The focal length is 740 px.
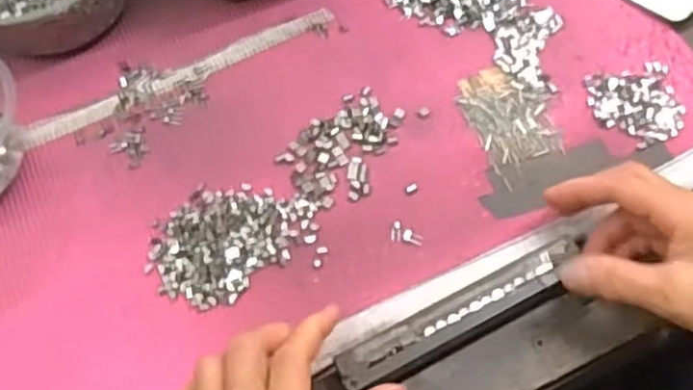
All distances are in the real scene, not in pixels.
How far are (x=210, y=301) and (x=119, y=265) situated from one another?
2.47 inches

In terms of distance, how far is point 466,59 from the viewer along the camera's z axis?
20.10 inches

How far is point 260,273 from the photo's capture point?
0.452 m

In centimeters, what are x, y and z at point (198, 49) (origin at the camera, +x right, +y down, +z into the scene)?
(-10.7, -10.6, 53.8)

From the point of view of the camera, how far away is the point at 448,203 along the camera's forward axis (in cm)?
46.2

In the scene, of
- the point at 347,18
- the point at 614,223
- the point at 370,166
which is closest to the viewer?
the point at 614,223

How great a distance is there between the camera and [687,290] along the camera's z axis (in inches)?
14.05

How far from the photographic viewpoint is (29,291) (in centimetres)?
45.7

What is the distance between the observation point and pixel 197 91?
51.9 centimetres

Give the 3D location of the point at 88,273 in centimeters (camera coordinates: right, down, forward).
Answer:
(-15.4, 4.5, 46.1)

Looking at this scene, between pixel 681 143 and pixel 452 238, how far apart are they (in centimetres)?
16.1

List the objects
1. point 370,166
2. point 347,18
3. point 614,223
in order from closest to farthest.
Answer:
point 614,223, point 370,166, point 347,18

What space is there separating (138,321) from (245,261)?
0.069 m

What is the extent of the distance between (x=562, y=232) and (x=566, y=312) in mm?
46

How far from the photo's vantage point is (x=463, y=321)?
0.408m

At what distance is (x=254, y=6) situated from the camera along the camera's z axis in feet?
1.804

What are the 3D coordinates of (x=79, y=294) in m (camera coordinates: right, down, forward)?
(-0.156, 0.057, 0.455)

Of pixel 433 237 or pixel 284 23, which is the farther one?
pixel 284 23

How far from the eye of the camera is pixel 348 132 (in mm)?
488

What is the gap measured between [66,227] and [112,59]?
13.3cm

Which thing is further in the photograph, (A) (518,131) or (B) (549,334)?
(A) (518,131)

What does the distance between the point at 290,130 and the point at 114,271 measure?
0.139 meters

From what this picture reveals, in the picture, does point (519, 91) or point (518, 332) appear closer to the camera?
point (518, 332)
